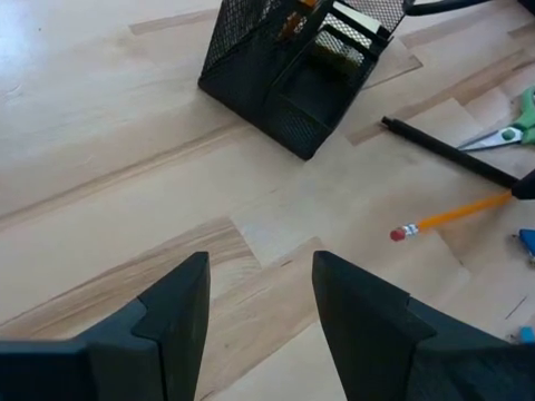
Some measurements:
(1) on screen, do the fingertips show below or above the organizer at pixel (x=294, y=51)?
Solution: In the picture, the fingertips are below the organizer at pixel (x=294, y=51).
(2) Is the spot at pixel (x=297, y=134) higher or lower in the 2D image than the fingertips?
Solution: The spot at pixel (x=297, y=134) is higher in the 2D image.
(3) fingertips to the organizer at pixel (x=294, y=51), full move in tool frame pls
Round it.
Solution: In the end effector's own frame, reaching the organizer at pixel (x=294, y=51) takes a move of 4 cm right, 7 cm up and 19 cm forward.
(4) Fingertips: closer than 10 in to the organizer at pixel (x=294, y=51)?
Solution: yep
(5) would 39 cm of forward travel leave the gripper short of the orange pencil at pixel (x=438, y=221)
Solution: nope
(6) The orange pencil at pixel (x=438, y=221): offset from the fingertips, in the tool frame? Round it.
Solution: Measured from the fingertips in the gripper's frame, the orange pencil at pixel (x=438, y=221) lies 15 cm right, 5 cm down and 16 cm forward.
